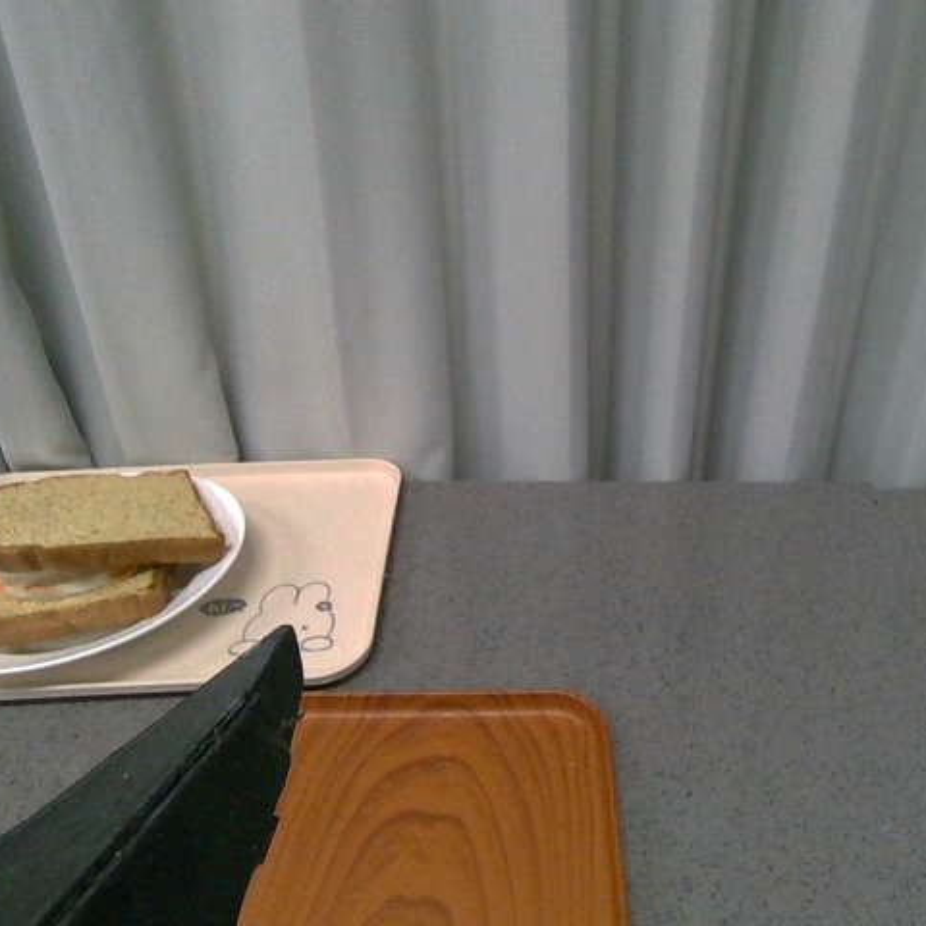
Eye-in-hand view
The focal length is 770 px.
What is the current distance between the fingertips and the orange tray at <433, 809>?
about 33.7 cm

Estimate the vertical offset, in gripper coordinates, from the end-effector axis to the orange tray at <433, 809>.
27.9 cm down

